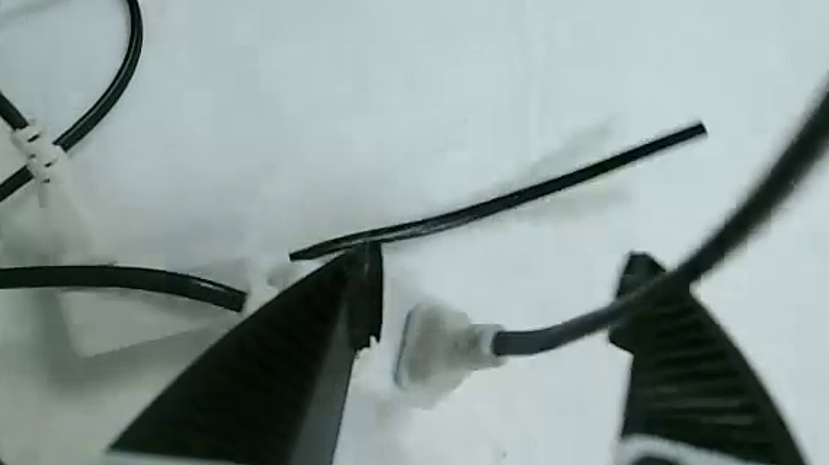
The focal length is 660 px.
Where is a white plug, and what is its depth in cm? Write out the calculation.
Location: (445, 348)
Opposite edges: (400, 349), (488, 368)
Size in pixels = √((488 - 400)² + (368 - 349)²) = 90 px
Physical size ≈ 2.6 cm
Depth = focal length × physical size / size in pixels = 660 × 2.6 / 90 = 19.1 cm
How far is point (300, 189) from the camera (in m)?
0.207
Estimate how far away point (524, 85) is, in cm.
22.2
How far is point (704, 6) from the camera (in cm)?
23.6
